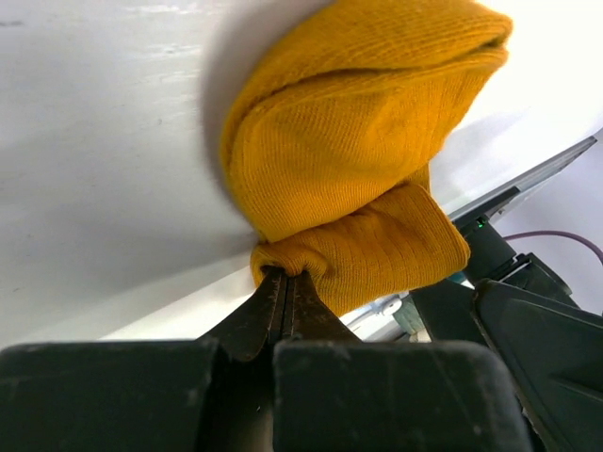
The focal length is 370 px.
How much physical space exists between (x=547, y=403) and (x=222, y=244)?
0.376 ft

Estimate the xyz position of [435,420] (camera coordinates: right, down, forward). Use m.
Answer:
(0.011, 0.015, 0.030)

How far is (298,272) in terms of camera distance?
0.127 metres

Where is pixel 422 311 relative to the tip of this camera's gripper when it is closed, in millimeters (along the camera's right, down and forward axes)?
(63, 22, 28)

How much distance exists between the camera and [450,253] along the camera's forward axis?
0.141 metres

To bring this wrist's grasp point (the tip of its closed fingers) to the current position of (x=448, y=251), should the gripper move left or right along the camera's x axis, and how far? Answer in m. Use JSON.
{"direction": "right", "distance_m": 0.061}

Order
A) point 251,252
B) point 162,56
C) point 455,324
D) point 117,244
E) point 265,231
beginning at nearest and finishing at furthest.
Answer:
point 162,56 < point 117,244 < point 265,231 < point 251,252 < point 455,324

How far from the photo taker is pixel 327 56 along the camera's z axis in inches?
2.40

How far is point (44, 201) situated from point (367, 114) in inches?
2.59

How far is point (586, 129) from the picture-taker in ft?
1.343

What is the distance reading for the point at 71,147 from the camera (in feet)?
0.197

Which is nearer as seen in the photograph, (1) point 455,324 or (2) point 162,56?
(2) point 162,56

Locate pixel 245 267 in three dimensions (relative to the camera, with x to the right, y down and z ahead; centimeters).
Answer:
(-2.5, 1.5, 15.4)

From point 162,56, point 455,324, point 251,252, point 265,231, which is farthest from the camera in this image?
point 455,324

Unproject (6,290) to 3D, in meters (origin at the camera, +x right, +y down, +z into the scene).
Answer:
(-0.065, 0.013, 0.080)

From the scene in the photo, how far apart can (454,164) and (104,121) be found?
19.1 cm

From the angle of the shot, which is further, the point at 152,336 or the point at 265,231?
the point at 152,336

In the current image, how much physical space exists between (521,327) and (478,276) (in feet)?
1.077

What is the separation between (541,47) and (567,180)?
0.582 m

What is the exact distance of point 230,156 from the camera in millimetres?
81

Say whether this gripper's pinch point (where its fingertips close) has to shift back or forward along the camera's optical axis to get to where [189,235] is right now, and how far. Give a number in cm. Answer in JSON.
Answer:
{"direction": "back", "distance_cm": 4.3}

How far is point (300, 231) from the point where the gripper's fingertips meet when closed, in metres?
0.028

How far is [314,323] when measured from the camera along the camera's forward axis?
86 mm

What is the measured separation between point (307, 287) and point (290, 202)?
27 mm

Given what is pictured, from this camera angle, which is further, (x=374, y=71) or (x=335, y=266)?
(x=335, y=266)

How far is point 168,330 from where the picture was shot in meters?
0.164

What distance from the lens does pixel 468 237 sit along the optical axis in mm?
419
